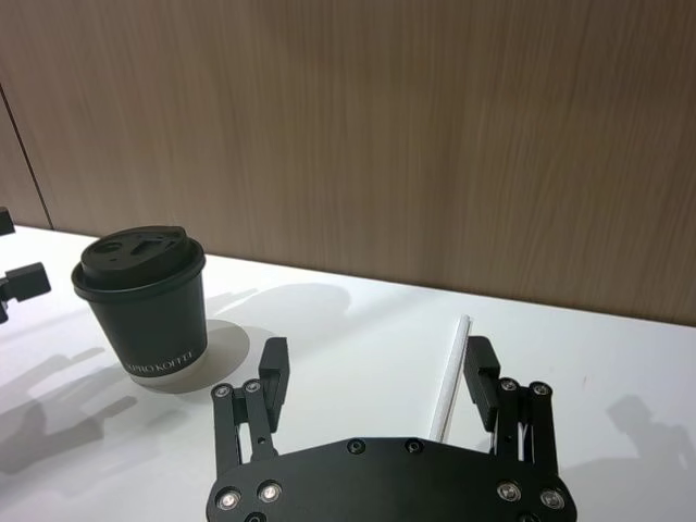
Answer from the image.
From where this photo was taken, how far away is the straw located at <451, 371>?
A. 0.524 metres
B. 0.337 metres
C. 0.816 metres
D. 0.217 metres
B.
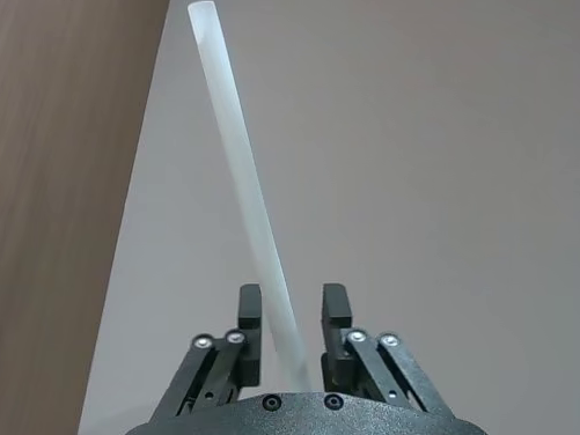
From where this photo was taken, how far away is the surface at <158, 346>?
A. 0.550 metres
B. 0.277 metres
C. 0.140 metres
A.
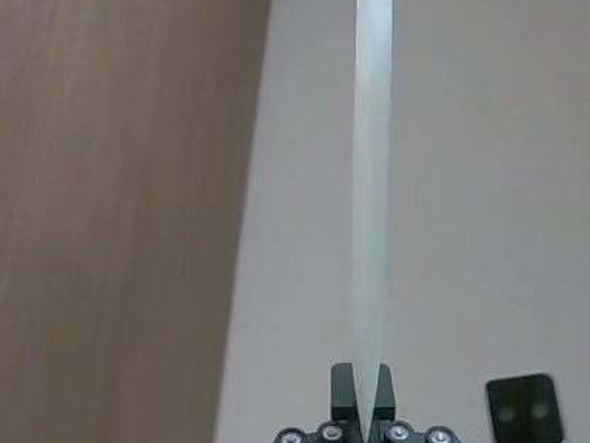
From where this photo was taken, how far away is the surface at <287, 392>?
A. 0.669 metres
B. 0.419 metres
A.
